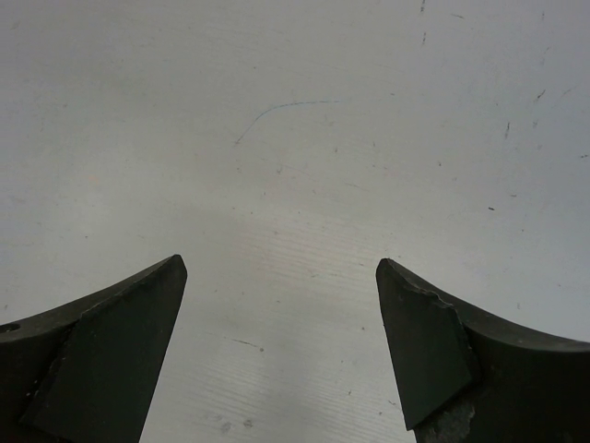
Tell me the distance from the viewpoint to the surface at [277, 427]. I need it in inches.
9.5

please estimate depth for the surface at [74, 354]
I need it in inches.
3.0

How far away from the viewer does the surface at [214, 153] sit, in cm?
28.0

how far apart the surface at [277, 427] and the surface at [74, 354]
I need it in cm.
20.0

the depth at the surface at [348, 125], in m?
0.287

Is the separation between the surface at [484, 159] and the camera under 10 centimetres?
no

